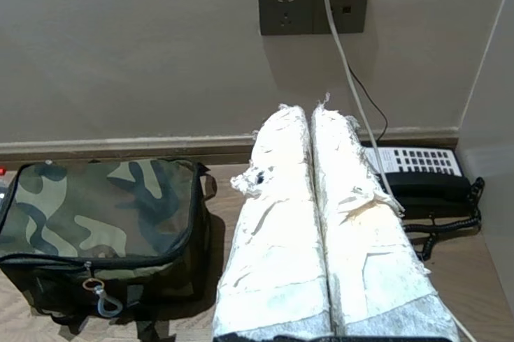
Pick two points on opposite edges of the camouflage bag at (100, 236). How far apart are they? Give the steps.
Real span ≈ 27.2 cm
Endpoints: (82, 319), (118, 162)
Apparent span = sqrt((118 - 82)^2 + (319 - 162)^2) = 161 px
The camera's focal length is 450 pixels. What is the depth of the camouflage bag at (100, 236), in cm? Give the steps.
Depth = focal length * real span / apparent span = 450 * 27.2 / 161 = 76.0 cm
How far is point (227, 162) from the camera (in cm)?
99.6
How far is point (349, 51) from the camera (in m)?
0.811
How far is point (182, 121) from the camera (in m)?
0.933
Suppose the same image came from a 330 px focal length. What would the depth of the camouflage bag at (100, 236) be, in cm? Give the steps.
Depth = focal length * real span / apparent span = 330 * 27.2 / 161 = 55.8 cm
